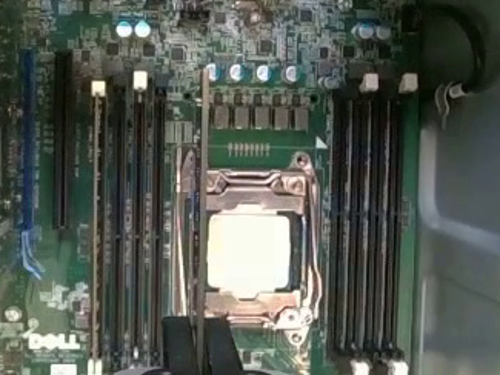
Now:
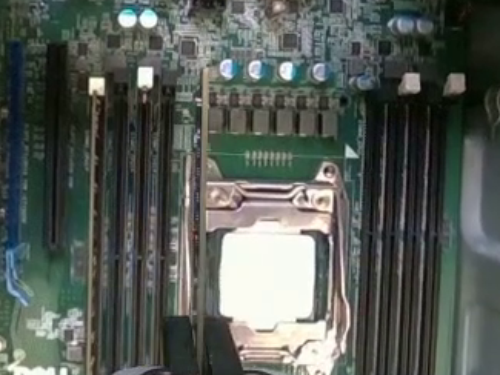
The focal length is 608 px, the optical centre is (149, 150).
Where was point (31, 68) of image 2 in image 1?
[41, 73]
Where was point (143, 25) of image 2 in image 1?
[138, 34]
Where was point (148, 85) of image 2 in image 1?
[143, 87]
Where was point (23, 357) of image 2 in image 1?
[37, 325]
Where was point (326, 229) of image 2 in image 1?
[300, 210]
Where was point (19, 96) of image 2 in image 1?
[31, 97]
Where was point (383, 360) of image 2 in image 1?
[352, 324]
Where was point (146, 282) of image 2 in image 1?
[144, 258]
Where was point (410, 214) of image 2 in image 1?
[373, 196]
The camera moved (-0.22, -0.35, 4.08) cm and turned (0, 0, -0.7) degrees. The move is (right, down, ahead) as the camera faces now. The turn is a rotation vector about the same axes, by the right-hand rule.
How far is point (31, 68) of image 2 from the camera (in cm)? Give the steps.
Match in image 1: (41, 73)
Lens distortion: small
Corrected for the turn = (41, 73) rotated by (0, 0, 0.7) degrees = (42, 72)
Parallax in x = 42 - 31 = 11 px
Pixels from centre = 42 - 149 = -107 px
Depth = (focal length · move right - pixels from centre · move ahead) / parallax = (608 · (-0.22) - (-107) · 4.08) / 11 = (-133.76 - (-436.56)) / 11 = 302.8 / 11 = 27.5 cm
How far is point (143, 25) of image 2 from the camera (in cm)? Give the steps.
Match in image 1: (138, 34)
Lens distortion: small
Corrected for the turn = (138, 34) rotated by (0, 0, 0.7) degrees = (139, 34)
Parallax in y = 34 - 25 = 9 px, too small to triangulate
Depth ≈ 26.9 cm
